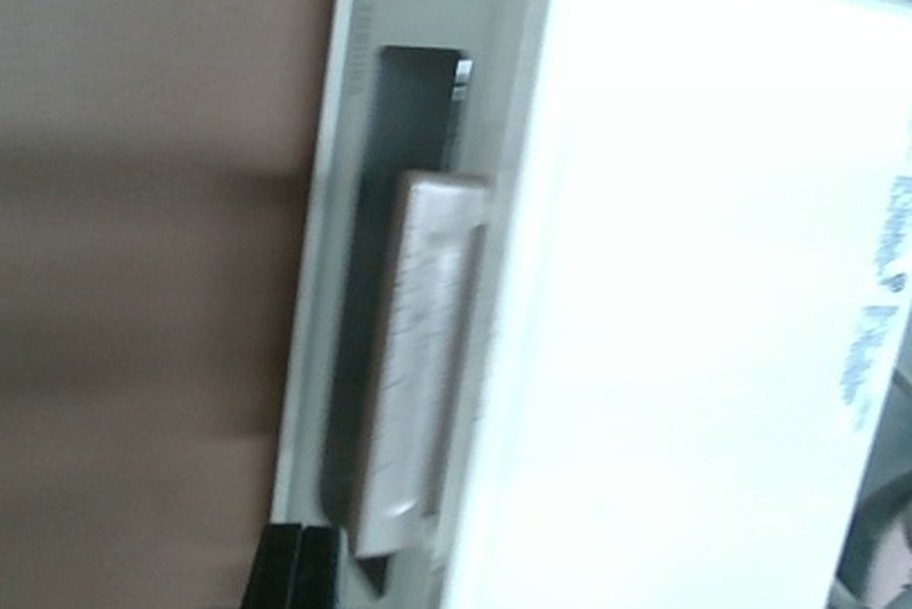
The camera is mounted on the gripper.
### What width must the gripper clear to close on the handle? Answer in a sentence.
It's about 0.031 m across.

